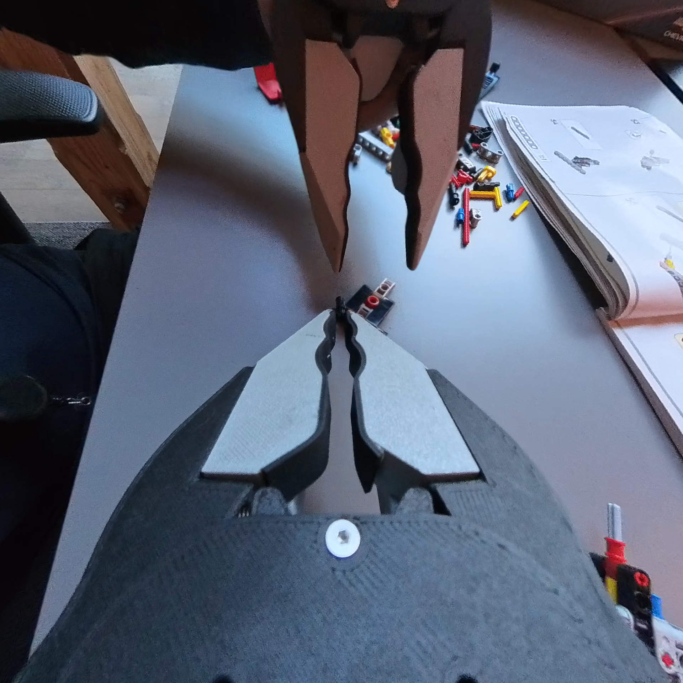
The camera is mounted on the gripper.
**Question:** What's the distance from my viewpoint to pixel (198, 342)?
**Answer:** ~177mm.

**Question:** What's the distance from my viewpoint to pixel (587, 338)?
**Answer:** ~202mm.

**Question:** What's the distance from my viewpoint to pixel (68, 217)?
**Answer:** ~1061mm.

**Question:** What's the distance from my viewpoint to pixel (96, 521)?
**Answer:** ~136mm.

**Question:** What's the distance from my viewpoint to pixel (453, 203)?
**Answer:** ~242mm.

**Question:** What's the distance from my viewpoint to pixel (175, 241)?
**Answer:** ~207mm.

